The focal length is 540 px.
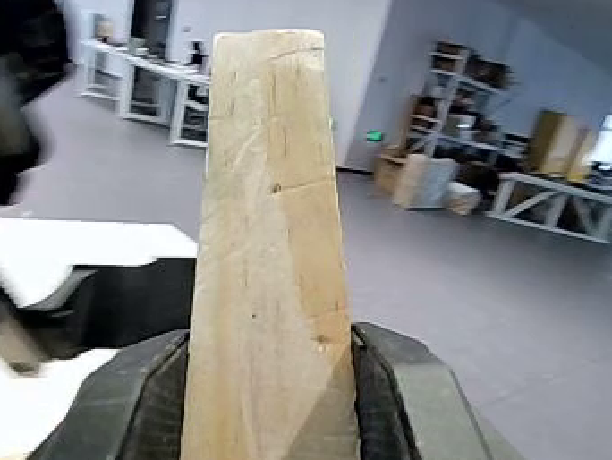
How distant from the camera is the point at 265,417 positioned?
3.22 inches

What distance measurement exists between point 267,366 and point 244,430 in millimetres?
11

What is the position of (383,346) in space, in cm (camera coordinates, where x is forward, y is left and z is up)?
(8.0, -1.1, -1.7)

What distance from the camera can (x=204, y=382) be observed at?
0.085 metres

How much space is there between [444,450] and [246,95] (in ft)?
0.287

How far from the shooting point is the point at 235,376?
3.37 inches

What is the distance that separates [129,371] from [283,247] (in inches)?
1.53

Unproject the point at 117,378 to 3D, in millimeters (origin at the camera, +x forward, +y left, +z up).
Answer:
(70, 26, -20)

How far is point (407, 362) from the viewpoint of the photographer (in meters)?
0.074

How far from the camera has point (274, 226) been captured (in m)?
0.104

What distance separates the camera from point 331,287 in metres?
0.097

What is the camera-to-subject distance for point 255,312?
9.3cm

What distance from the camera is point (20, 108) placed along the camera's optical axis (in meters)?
0.131

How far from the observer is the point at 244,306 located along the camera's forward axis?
9.3cm

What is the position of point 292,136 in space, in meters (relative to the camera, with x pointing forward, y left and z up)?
(0.116, 0.003, 0.019)
